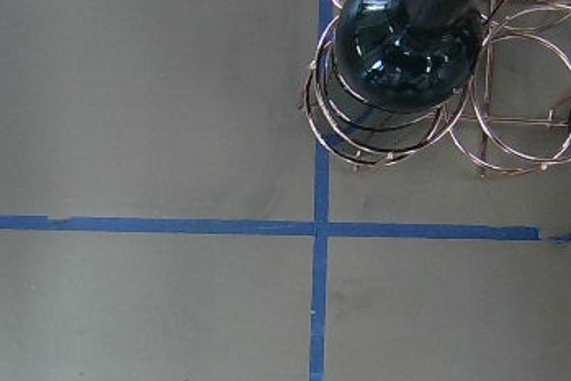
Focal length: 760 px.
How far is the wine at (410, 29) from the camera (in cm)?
36.4
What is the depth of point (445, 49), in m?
0.350
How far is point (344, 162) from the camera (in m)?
0.529
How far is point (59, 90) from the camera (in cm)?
52.3
